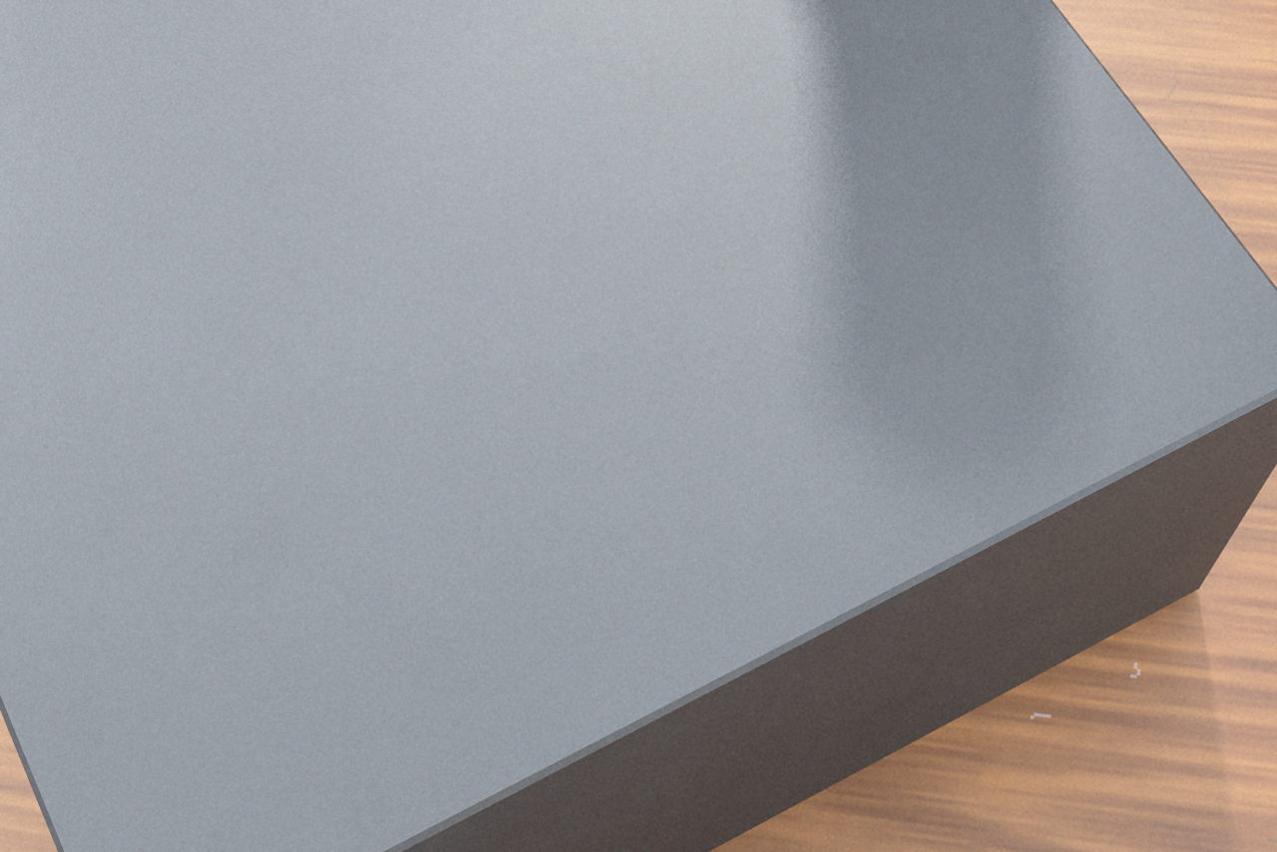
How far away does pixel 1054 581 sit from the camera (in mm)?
282

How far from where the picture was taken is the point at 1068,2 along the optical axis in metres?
0.387

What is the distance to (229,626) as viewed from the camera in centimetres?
24.8

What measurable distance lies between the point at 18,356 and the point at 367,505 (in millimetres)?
52

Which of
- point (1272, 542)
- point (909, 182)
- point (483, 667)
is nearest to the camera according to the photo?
point (483, 667)

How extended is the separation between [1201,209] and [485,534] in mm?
106

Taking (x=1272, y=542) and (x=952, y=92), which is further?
(x=1272, y=542)

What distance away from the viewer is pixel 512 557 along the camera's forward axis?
252 millimetres

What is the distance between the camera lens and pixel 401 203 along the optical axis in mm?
275

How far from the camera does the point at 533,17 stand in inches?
11.35

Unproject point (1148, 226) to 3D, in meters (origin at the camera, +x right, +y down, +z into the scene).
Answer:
(0.068, -0.027, 0.271)

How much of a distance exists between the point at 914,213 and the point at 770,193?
20 mm

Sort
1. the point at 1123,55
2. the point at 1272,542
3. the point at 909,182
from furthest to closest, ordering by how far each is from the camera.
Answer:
the point at 1123,55 > the point at 1272,542 > the point at 909,182

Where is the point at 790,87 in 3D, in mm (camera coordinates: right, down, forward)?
(21, -47, 282)

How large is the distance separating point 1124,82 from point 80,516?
0.217 metres

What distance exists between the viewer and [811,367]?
0.861 ft

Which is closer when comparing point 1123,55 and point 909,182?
point 909,182

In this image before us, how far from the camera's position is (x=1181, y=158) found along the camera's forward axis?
37.1 centimetres

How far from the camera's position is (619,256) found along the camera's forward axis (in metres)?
0.271

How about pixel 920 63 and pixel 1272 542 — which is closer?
pixel 920 63

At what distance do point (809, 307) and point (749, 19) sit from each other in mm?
48

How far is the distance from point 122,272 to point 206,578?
47mm

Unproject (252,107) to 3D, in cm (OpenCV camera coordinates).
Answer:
(-5.4, -4.5, 28.2)
